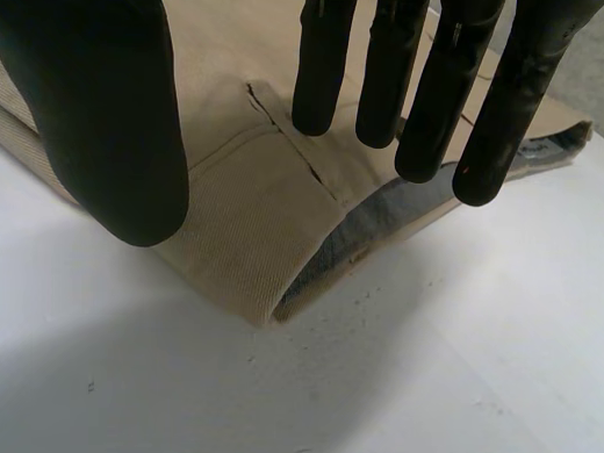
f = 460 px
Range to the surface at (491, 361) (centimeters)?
15.5
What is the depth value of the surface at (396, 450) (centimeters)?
11.9
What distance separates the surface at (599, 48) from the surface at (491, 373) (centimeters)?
56.3
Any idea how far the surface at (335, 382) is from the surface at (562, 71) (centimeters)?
60.7
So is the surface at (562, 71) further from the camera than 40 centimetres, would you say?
yes
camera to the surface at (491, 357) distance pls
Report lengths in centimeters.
15.6
